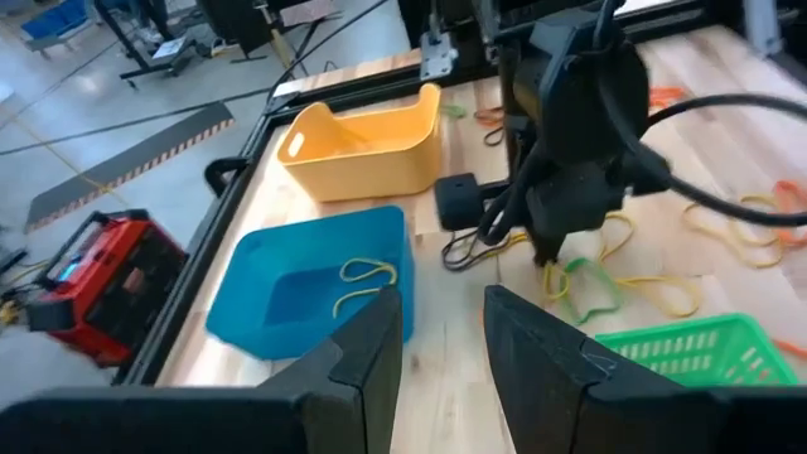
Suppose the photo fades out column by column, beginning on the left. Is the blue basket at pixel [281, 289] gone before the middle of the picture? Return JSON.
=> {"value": "yes"}
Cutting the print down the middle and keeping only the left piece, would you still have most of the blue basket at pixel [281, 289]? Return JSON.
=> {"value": "yes"}
